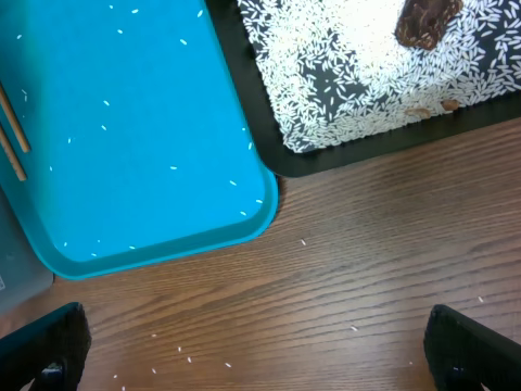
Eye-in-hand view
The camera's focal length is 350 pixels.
Q1. I need to know whether the teal tray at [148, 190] is less than 50 centimetres from the hand's fingertips. Yes or no?
A1. yes

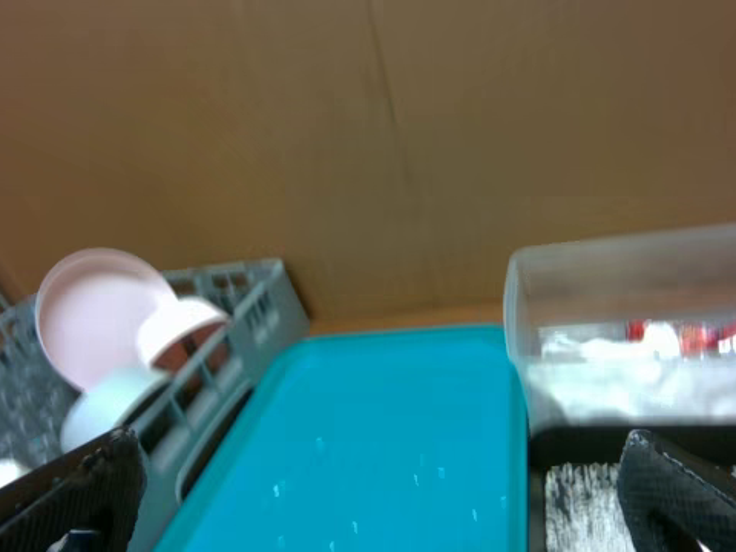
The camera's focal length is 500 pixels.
Q2. I need to know whether the teal tray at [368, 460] is less than 70 centimetres from the hand's fingertips. Yes or no?
A2. yes

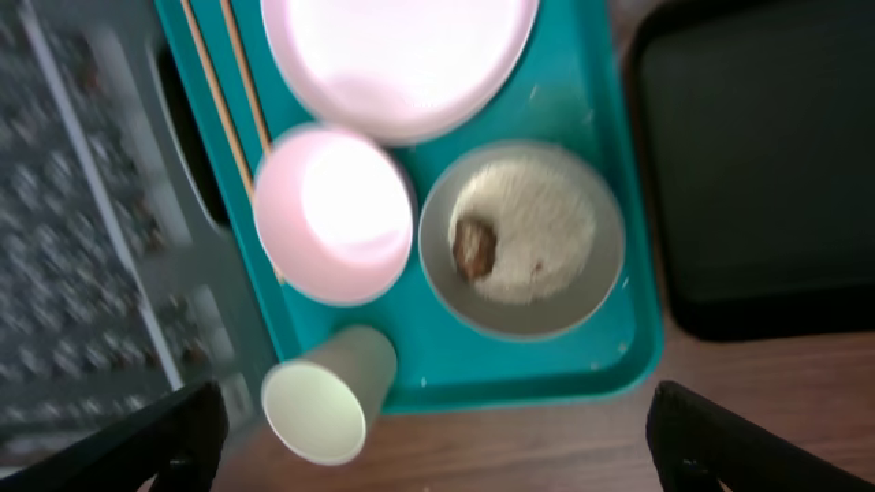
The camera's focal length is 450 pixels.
Q3. I need to know whether the teal tray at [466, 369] is less than 40 centimetres from the hand's fingertips. Yes or no?
A3. yes

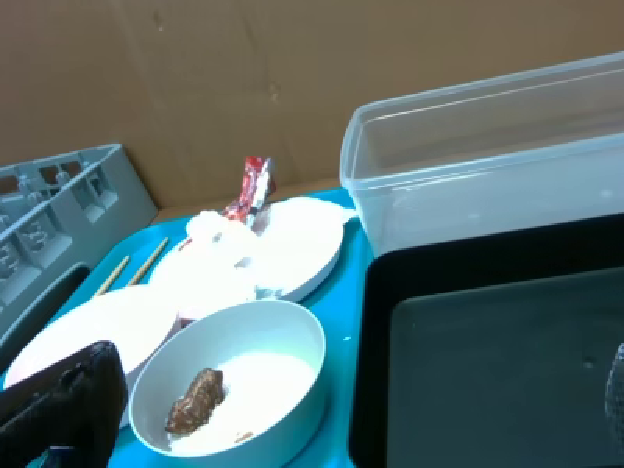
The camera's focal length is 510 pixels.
Q4. I need to know whether the teal tray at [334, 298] is less than 70 centimetres from the hand's fingertips. Yes or no?
A4. yes

